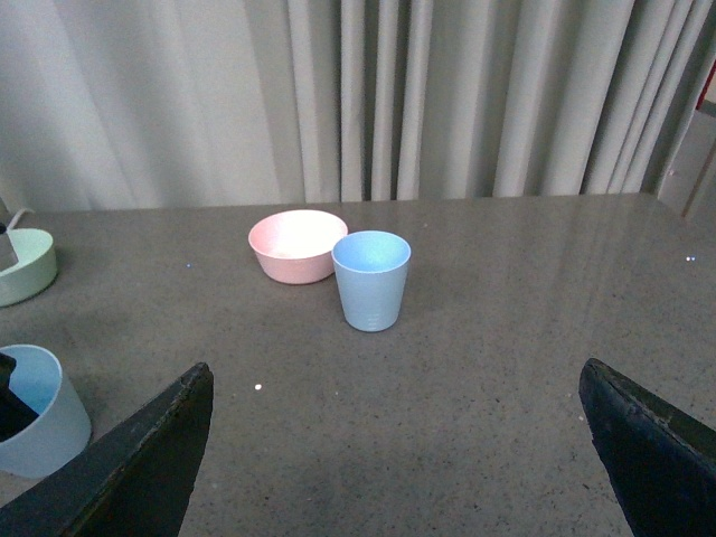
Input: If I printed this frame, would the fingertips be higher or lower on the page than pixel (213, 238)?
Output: lower
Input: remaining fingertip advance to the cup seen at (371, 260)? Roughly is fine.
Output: 34 centimeters
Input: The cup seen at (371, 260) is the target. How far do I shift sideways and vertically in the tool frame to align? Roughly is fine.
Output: right: 1 centimeter and down: 15 centimeters
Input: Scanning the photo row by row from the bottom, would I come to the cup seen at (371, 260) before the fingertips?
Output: no
